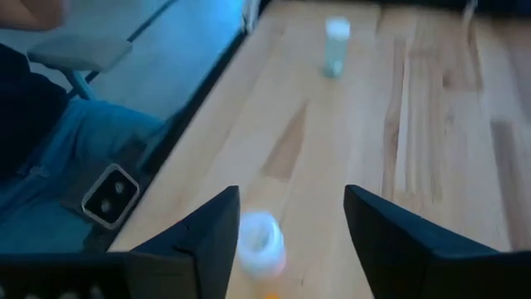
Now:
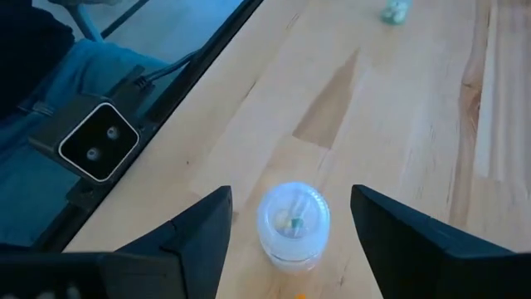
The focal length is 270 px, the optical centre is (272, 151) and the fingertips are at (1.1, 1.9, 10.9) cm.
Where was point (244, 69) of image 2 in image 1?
[219, 121]
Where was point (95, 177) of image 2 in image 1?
[107, 225]
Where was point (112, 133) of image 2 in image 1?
[118, 187]
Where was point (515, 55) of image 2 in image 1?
[422, 96]
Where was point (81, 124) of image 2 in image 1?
[97, 184]
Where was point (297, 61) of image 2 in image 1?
[260, 113]
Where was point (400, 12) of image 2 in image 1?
[336, 67]
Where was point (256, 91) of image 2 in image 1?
[231, 141]
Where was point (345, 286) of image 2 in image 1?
[305, 286]
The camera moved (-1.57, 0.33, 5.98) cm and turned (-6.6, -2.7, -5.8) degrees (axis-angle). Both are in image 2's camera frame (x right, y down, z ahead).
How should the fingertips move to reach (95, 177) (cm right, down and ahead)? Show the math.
Match in image 1: (107, 225)
Lens distortion: small
Corrected for the turn = (107, 225) rotated by (6.6, 2.7, 5.8) degrees = (122, 176)
Shift in x = 122 - 95 = 27 px
Pixels from centre = 122 - 272 = -150 px
Depth = (focal length · move right - pixels from centre · move ahead) / shift = (270 · (-1.57) - (-150) · 5.98) / 27 = (-423.9 - (-897)) / 27 = 473.1 / 27 = 17.5 cm
Right of the camera = (x - centre x) · depth / focal length = (95 - 272) · 17.5 / 270 = -11.5 cm
Down from the camera = (y - centre y) · depth / focal length = (177 - 151) · 17.5 / 270 = 1.7 cm
From the fingertips = (right, down, depth) - fingertips = (-11.5, 1.7, 17.5) - (1.1, 1.9, 10.9) = (-12.6, -0.2, 6.6) cm
Would the fingertips close on that exact spot? no
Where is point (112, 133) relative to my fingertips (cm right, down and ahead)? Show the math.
Match in image 1: (118, 187)
Lens distortion: small
Corrected for the turn = (118, 187) rotated by (6.6, 2.7, 5.8) degrees = (134, 141)
Shift in x = 134 - 112 = 22 px
Pixels from centre = 134 - 272 = -138 px
Depth = (focal length · move right - pixels from centre · move ahead) / shift = (270 · (-1.57) - (-138) · 5.98) / 22 = (-423.9 - (-825.24)) / 22 = 401.34 / 22 = 18.2 cm
Right of the camera = (x - centre x) · depth / focal length = (112 - 272) · 18.2 / 270 = -10.8 cm
Down from the camera = (y - centre y) · depth / focal length = (133 - 151) · 18.2 / 270 = -1.2 cm
From the fingertips = (right, down, depth) - fingertips = (-10.8, -1.2, 18.2) - (1.1, 1.9, 10.9) = (-11.9, -3.1, 7.3) cm
Would the fingertips close on that exact spot? no
